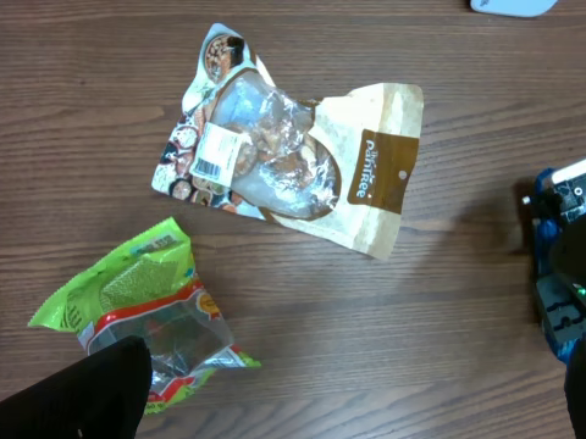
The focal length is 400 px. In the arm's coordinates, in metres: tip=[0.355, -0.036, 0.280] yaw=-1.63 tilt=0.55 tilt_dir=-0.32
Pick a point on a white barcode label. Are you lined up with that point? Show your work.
White barcode label: at (222, 140)
Spot straight below the gripper: (304, 276)
Offset right in the image: about -0.074 m
Offset up in the image: about 0.118 m
Image right, in the arm's axes = (cos(yaw), sin(yaw)) = (cos(-1.63), sin(-1.63)) = (-0.059, -0.998)
Image up, in the arm's axes = (-sin(yaw), cos(yaw)) = (0.998, -0.059)
Move = offset right * image right + offset up * image up = -0.074 * (-0.059, -0.998) + 0.118 * (0.998, -0.059) = (0.122, 0.067) m
Goal = tip + move = (0.355, -0.036) + (0.122, 0.067) = (0.477, 0.031) m
Length of the move = sqrt(0.122^2 + 0.067^2) = 0.139 m
Lined up (within 0.02 m)? 0.139 >= 0.02, so no
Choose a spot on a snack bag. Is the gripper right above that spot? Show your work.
Snack bag: at (298, 164)
Spot straight below the gripper: (304, 276)
Offset right in the image: about -0.009 m
Offset up in the image: about 0.103 m
Image right, in the arm's axes = (cos(yaw), sin(yaw)) = (cos(-1.63), sin(-1.63)) = (-0.059, -0.998)
Image up, in the arm's axes = (-sin(yaw), cos(yaw)) = (0.998, -0.059)
Move = offset right * image right + offset up * image up = -0.009 * (-0.059, -0.998) + 0.103 * (0.998, -0.059) = (0.103, 0.003) m
Goal = tip + move = (0.355, -0.036) + (0.103, 0.003) = (0.458, -0.033) m
Length of the move = sqrt(0.103^2 + 0.003^2) = 0.103 m
Lined up (within 0.02 m)? 0.103 >= 0.02, so no
